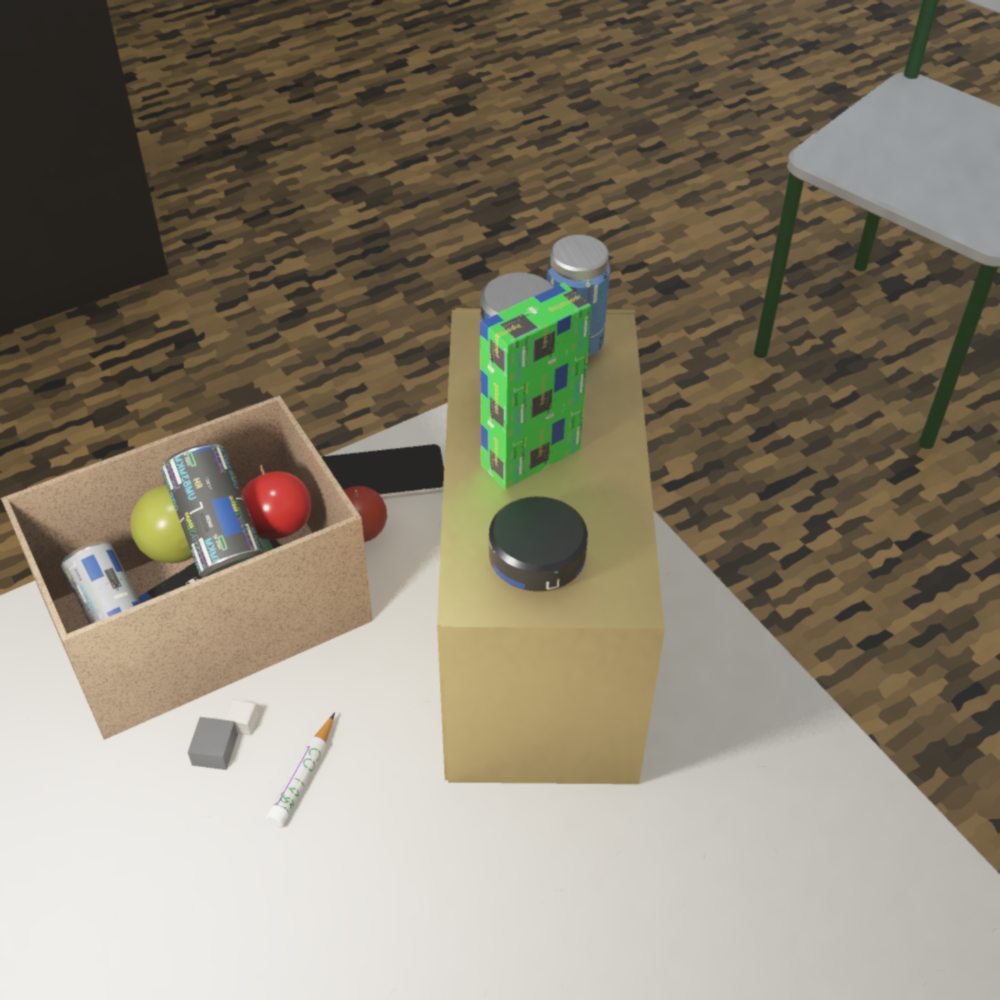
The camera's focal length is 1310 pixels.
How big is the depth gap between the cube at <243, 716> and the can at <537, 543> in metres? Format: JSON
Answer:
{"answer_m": 0.20}
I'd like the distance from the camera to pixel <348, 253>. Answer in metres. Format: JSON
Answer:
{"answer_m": 2.88}
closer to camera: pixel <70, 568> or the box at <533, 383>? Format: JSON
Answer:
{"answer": "box at <533, 383>"}
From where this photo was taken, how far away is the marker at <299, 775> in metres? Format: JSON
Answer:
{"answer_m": 1.27}
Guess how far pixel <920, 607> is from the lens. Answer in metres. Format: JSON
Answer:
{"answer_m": 2.24}
